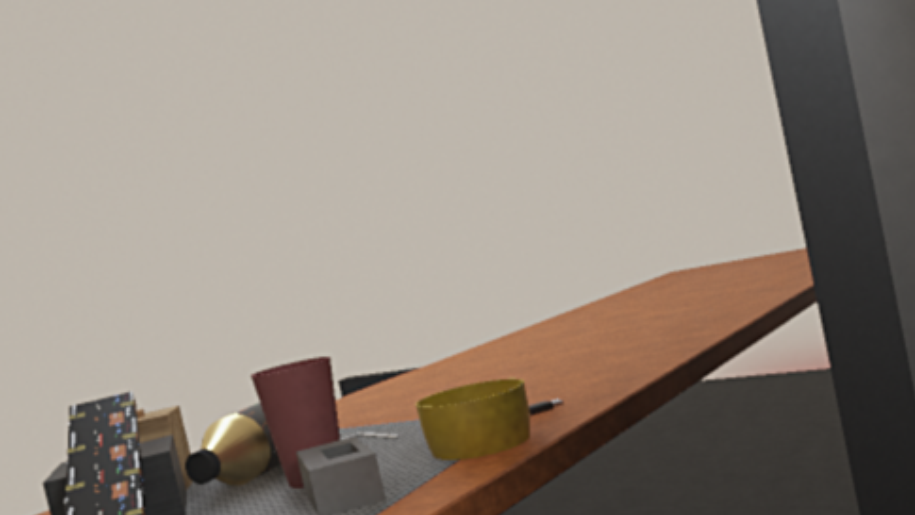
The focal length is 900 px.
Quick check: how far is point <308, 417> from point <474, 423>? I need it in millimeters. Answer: Approximately 142 millimeters.
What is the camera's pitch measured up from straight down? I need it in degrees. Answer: Approximately 90 deg.
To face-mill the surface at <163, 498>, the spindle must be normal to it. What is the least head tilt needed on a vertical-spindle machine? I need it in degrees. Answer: Approximately 90 deg.
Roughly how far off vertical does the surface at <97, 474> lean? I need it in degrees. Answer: Approximately 64 deg.
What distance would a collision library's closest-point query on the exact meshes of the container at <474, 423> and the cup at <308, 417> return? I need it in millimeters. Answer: Approximately 70 millimeters.
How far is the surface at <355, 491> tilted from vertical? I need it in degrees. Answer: Approximately 0 deg.
